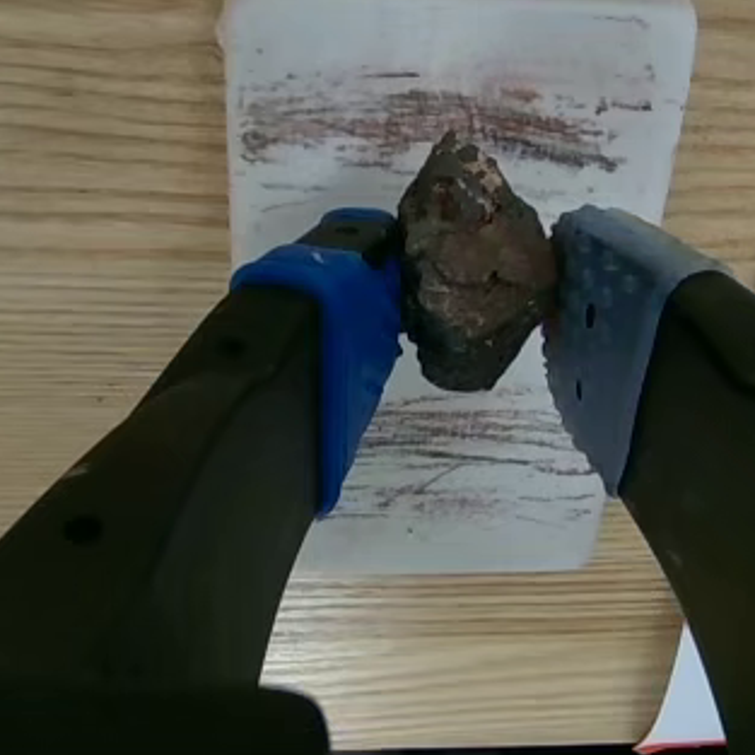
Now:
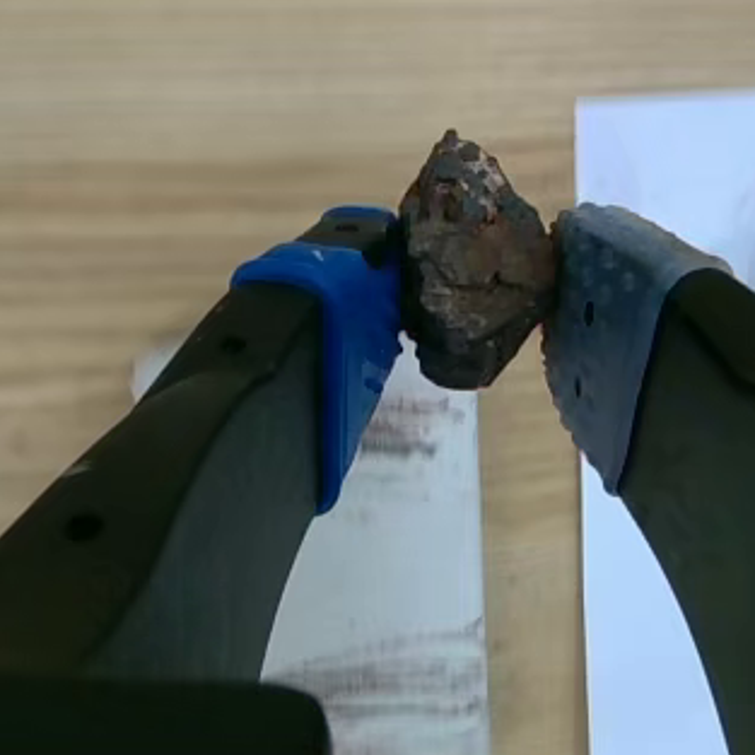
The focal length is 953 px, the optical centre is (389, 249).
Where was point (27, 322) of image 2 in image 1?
out of view
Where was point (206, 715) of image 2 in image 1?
on the gripper
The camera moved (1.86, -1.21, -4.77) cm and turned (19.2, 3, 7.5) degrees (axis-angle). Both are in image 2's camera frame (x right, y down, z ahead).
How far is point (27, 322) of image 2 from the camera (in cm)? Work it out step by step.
In image 1: out of view, so can't triangulate
Depth by eye ≈ 17.3 cm
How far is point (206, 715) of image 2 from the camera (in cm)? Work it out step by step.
In image 1: it moves with the camera, so can't triangulate
Depth by eye ≈ 5.1 cm
